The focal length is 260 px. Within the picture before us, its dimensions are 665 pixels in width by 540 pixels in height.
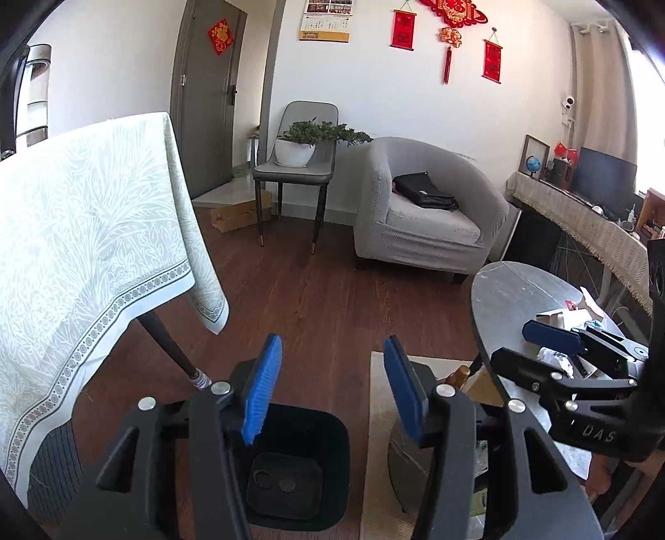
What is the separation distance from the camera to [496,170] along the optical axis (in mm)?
1398

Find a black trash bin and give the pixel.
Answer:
(291,461)

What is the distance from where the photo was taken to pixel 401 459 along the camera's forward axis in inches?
17.43

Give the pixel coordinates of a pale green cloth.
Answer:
[83,233]

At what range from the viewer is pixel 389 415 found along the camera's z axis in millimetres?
666

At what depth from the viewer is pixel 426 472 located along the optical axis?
409 millimetres

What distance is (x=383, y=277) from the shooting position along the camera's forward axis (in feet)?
4.24

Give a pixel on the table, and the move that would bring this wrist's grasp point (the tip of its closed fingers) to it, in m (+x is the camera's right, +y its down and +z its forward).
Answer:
(519,291), offset (0.321, -0.007, 0.215)

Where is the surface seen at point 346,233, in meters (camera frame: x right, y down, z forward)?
(0.103, -0.274, 1.671)

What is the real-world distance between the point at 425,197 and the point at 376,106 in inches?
27.68

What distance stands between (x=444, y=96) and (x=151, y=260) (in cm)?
173.3

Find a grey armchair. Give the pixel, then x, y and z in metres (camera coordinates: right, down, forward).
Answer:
[419,212], at (0.411, -0.288, 1.098)

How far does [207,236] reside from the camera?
144.5cm

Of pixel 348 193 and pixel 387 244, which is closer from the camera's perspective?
pixel 387 244

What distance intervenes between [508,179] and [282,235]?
163.7 cm

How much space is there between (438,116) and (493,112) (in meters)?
0.42

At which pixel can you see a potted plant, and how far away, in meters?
(299, 146), 1.187 meters

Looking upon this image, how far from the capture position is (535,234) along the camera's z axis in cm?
129.5

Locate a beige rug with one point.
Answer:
(382, 457)

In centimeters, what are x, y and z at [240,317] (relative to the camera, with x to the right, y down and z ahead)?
(-35.0, 16.4, 93.7)

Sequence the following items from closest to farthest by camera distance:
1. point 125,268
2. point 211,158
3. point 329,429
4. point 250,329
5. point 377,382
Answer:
1. point 125,268
2. point 329,429
3. point 377,382
4. point 250,329
5. point 211,158

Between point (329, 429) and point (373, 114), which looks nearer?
point (329, 429)

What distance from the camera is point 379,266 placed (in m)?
1.37
